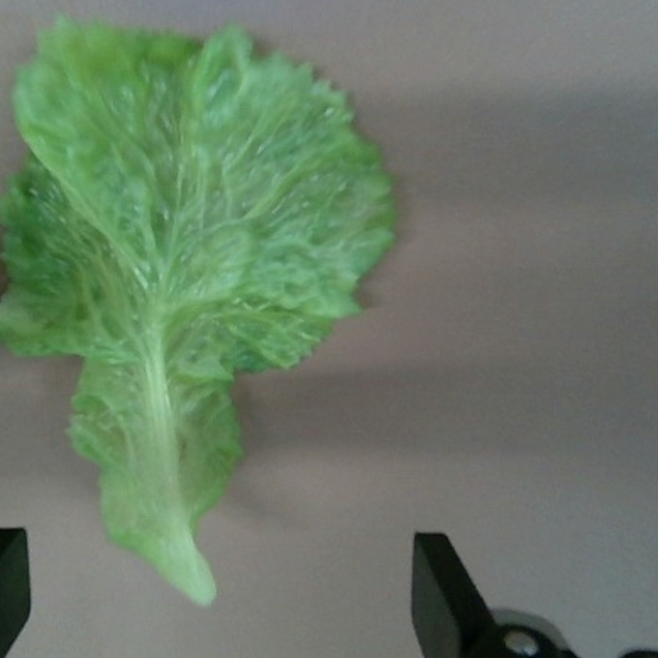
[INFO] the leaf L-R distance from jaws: left 0.014 m
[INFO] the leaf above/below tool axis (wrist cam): up 0.067 m
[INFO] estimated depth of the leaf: 0.188 m
